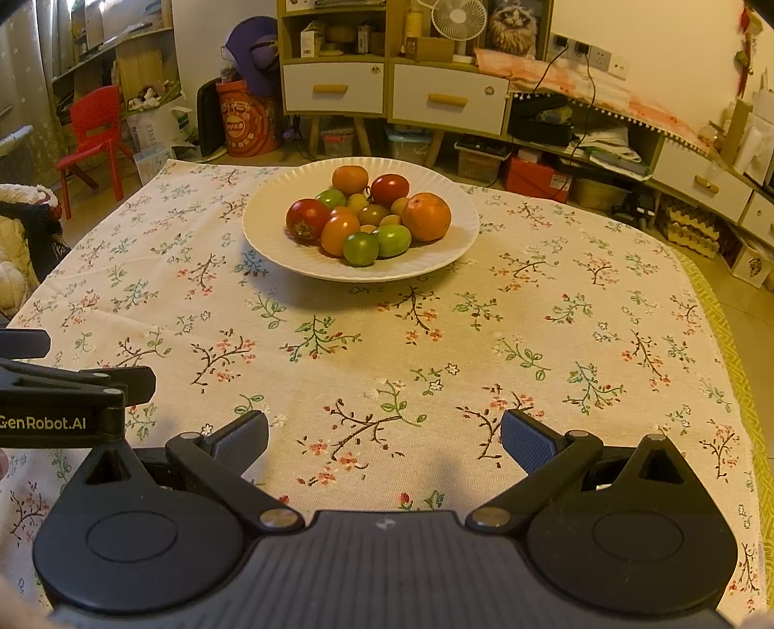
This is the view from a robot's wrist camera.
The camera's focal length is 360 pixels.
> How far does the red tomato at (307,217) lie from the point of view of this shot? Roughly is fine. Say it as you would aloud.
Eleven inches.
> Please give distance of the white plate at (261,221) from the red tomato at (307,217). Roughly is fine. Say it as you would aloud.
Two inches.
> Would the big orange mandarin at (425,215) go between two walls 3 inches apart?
Yep.
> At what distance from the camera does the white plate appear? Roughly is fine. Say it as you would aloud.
Twelve inches.
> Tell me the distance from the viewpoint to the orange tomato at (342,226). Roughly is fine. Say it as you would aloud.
Eleven inches.
